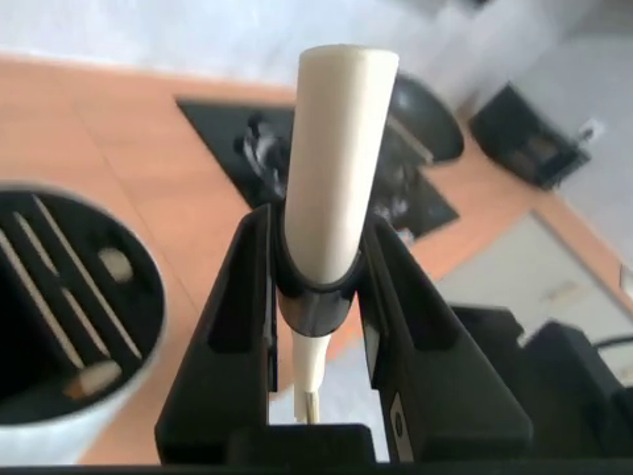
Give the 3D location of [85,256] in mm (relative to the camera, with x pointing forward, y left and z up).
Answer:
(245, 138, -11)

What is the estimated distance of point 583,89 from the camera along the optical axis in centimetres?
169.6

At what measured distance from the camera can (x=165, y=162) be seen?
0.58m

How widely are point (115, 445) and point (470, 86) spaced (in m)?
1.56

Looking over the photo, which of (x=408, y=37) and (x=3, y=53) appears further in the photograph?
(x=408, y=37)

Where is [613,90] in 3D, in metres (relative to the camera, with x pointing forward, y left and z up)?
(1.652, -1.078, 0.535)

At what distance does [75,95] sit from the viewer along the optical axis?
55.6cm

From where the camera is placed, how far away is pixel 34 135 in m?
0.48

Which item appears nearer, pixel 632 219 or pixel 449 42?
pixel 449 42

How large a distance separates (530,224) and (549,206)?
215 mm

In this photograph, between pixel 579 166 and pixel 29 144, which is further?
pixel 579 166

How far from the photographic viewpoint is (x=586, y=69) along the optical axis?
1.68 m

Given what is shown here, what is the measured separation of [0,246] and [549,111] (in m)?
1.95

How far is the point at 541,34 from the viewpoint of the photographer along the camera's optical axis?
1.54 meters

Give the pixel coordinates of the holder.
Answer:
[19, 421]

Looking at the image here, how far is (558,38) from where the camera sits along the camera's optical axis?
1660 mm

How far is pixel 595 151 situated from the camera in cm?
173.0

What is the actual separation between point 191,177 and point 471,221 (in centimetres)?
80.2
